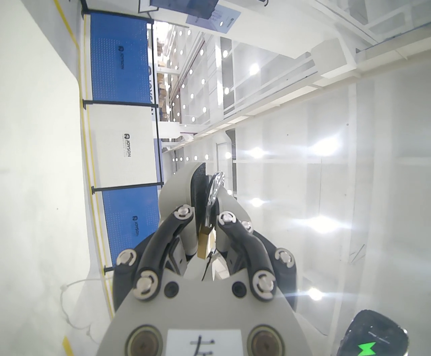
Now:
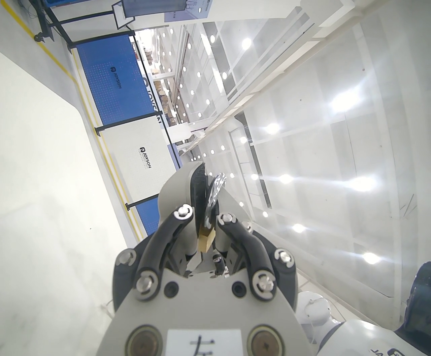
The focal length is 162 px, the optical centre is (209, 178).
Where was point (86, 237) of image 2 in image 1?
[51, 217]
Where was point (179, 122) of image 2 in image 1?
[171, 119]
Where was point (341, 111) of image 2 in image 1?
[319, 154]
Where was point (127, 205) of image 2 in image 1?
[93, 189]
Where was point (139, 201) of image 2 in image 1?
[107, 187]
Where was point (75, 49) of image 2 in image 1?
[89, 16]
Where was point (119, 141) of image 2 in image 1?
[104, 120]
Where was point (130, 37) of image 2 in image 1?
[148, 24]
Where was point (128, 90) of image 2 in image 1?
[130, 74]
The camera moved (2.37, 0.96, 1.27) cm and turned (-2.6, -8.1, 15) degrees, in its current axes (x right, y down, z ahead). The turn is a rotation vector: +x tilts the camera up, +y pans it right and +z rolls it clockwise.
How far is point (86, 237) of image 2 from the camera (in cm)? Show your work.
Same point in image 1: (51, 217)
Lens distortion: too large to triangulate
Estimated depth ≈ 32.4 cm
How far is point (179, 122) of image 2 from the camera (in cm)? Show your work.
Same point in image 1: (171, 119)
Lens distortion: small
Corrected for the turn = (171, 119) rotated by (2.6, 8.1, -15) degrees = (179, 121)
Parallax in y = 121 − 122 = -1 px, too small to triangulate
Estimated depth ≈ 1061.6 cm
